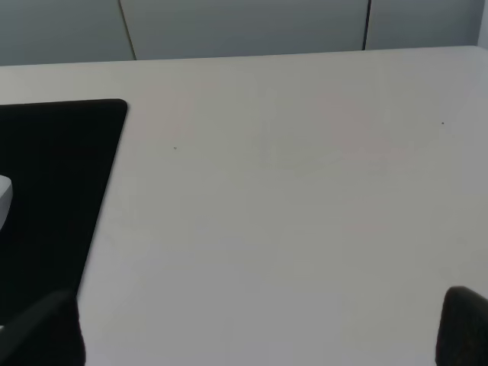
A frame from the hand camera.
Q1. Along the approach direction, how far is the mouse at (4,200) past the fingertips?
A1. 13.1 inches

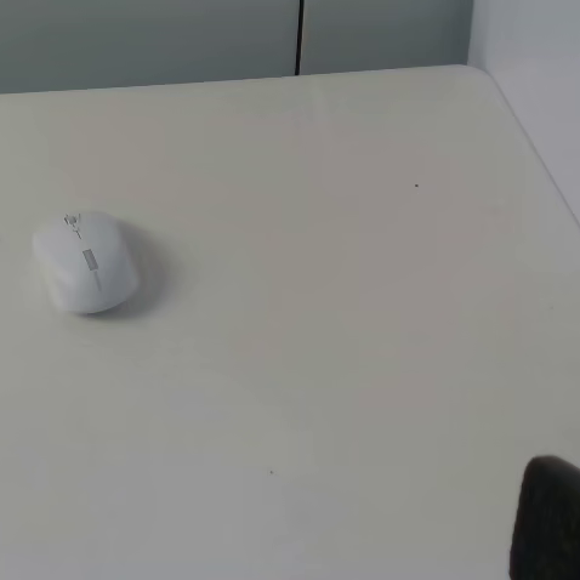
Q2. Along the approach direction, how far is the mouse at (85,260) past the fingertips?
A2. 13.5 inches

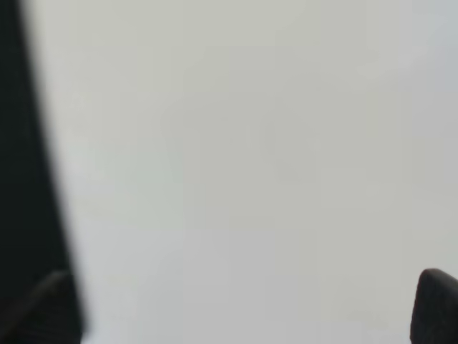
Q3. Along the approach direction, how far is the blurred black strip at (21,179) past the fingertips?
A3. 5.8 inches

